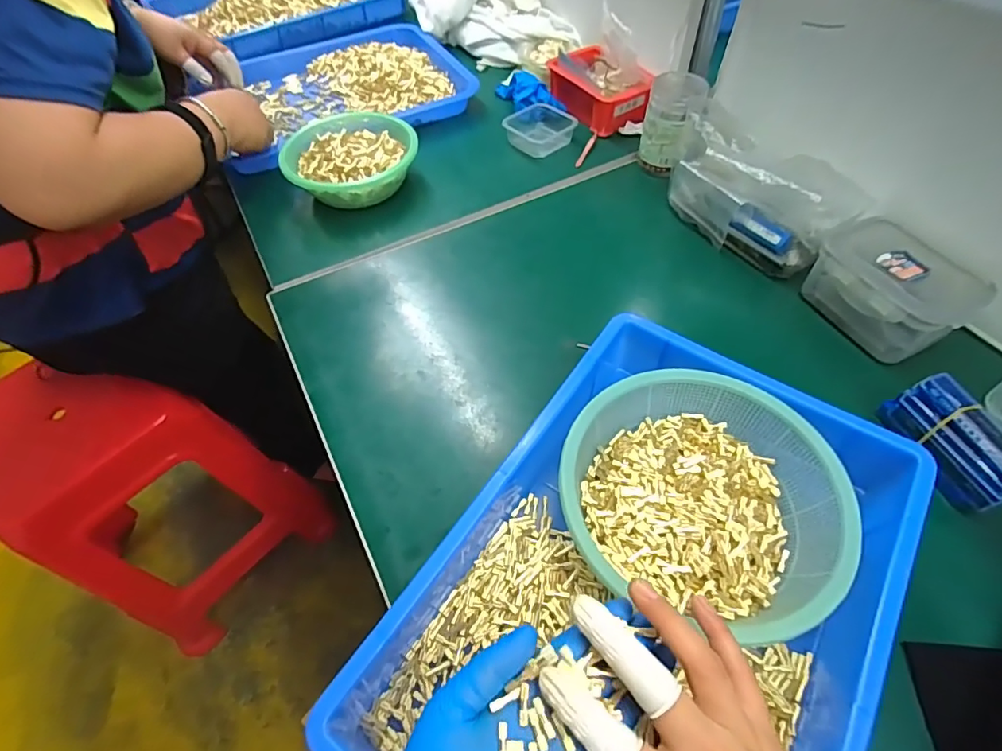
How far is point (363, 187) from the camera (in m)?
0.617
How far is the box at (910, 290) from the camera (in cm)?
47.6
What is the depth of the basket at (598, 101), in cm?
70.9
